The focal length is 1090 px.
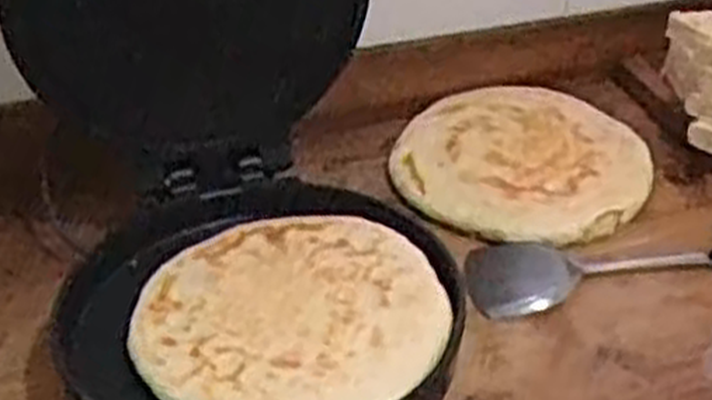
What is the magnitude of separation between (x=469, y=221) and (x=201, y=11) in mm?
298

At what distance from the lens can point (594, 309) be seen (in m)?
0.915

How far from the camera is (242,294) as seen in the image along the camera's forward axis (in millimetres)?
807

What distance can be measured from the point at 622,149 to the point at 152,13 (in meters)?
0.471

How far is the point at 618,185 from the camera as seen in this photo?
1010 millimetres

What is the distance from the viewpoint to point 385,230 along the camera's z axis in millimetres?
859

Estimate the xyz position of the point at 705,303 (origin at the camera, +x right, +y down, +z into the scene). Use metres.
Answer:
(0.294, 0.088, 0.913)

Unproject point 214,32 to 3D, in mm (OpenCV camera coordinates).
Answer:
(-116, -137, 899)

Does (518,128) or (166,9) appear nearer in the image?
(166,9)

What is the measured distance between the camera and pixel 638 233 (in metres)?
0.994

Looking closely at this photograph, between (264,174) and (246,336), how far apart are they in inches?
7.56

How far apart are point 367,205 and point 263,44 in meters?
0.160

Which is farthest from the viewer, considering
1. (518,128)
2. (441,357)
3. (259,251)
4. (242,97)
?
(518,128)

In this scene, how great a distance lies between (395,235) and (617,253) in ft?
0.768

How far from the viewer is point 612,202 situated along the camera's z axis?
0.994 m

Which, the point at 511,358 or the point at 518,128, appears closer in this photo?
the point at 511,358

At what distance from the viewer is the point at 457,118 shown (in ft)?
3.609

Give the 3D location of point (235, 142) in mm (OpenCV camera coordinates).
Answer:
(-100, -48, 918)

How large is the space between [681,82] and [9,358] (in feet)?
2.196

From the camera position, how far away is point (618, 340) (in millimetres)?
884

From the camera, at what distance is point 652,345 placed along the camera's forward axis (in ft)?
2.879

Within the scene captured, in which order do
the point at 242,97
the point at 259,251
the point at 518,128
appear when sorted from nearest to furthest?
the point at 259,251 → the point at 242,97 → the point at 518,128
